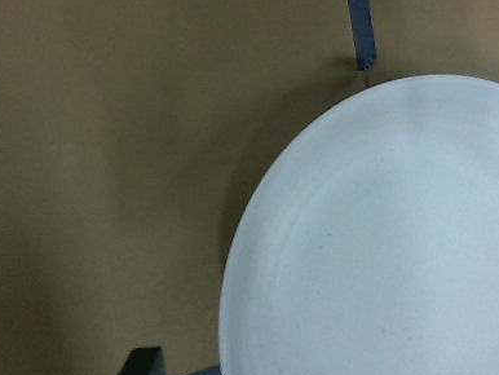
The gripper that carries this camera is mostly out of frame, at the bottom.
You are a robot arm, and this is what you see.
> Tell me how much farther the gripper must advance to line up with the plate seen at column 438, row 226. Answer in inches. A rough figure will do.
5 in
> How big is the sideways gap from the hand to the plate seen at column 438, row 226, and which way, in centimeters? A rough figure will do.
Right: 5 cm
